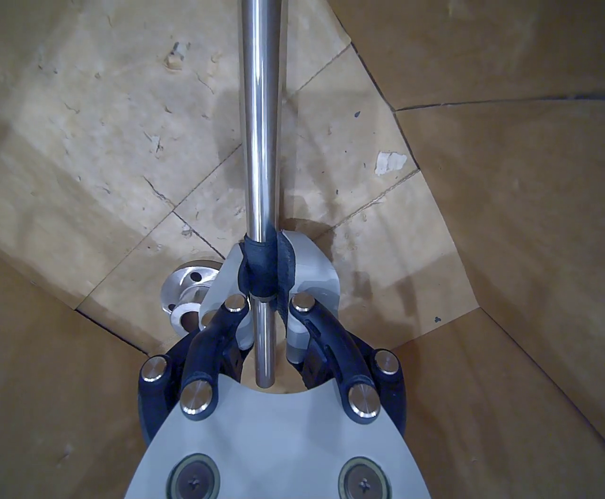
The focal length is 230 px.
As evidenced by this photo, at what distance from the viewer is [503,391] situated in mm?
110

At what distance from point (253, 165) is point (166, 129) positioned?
44mm

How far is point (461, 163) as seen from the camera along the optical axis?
0.236 feet

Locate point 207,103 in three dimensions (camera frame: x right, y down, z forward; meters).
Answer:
(-0.032, -0.060, 0.093)

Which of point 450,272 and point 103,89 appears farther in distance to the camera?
point 450,272

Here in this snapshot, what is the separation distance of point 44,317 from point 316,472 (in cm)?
17.9

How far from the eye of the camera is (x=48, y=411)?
114mm

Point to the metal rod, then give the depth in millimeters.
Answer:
(257,118), 80 millimeters

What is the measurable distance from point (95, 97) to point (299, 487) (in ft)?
0.485

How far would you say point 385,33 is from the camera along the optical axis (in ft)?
0.203

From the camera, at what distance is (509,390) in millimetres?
108

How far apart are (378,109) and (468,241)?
0.249ft

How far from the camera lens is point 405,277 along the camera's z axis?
5.37 inches

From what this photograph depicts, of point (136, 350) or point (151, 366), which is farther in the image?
point (136, 350)

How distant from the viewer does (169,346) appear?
0.169m

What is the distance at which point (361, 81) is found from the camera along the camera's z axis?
0.088 m

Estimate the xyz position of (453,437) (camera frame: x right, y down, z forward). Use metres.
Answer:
(0.091, 0.102, 0.111)

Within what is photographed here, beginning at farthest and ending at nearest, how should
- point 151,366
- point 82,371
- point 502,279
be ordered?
1. point 82,371
2. point 502,279
3. point 151,366
